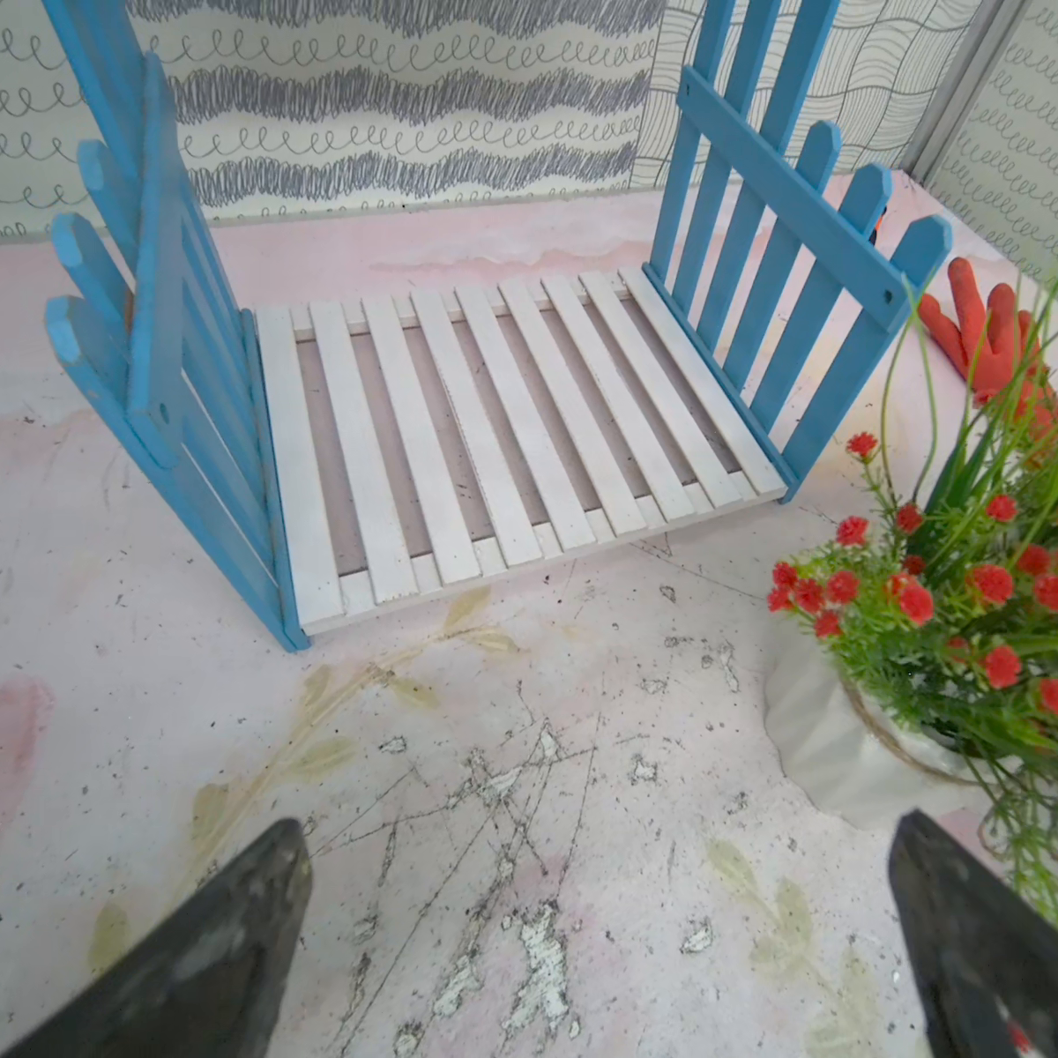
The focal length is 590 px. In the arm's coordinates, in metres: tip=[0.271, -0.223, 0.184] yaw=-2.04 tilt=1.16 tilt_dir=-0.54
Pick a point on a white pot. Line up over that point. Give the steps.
White pot: at (868, 777)
Going straight down, the gripper lands at: (533, 954)
Offset right in the image ≈ 0.131 m
Offset up in the image ≈ 0.055 m
Image right, in the arm's axes = (cos(yaw), sin(yaw)) = (cos(-2.04), sin(-2.04)) = (-0.452, -0.892)
Image up, in the arm's axes = (-sin(yaw), cos(yaw)) = (0.892, -0.452)
Move = offset right × image right + offset up × image up = 0.131 × (-0.452, -0.892) + 0.055 × (0.892, -0.452) = (-0.010, -0.142) m
Target = tip + move = (0.271, -0.223) + (-0.010, -0.142) = (0.261, -0.365) m
Distance to move = √((-0.010)² + (-0.142)²) = 0.142 m
Lined up before moving (within 0.02 m)? 0.142 ≥ 0.02, so no
